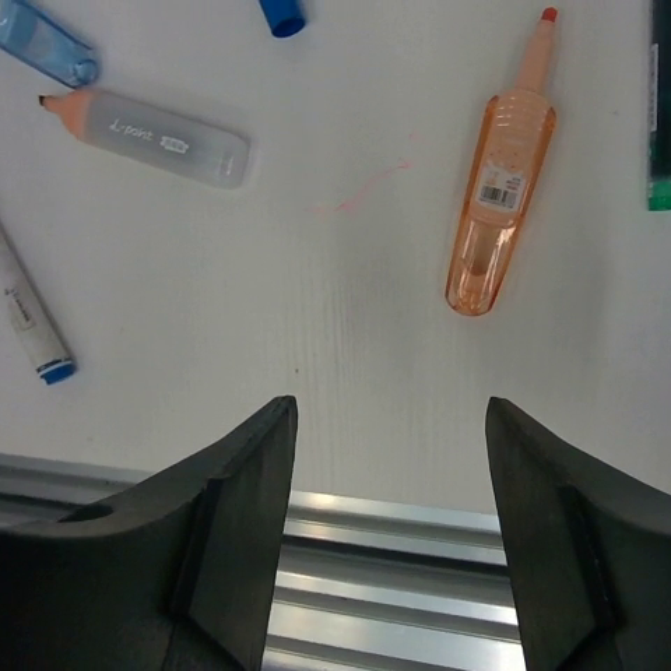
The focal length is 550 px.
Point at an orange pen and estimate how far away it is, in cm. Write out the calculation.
Location: (502, 215)
Opposite edges: (474, 149), (540, 171)
Size in pixels = √((540 - 474)² + (171 - 149)²) = 70 px
Real size ≈ 2.7 cm
Depth = focal length · real size / size in pixels = 550 · 2.7 / 70 = 21.2 cm
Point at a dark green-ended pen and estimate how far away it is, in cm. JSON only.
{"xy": [664, 105], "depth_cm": 19.6}
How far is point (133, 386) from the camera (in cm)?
27.3
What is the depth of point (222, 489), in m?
0.087
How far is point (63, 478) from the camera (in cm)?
29.5
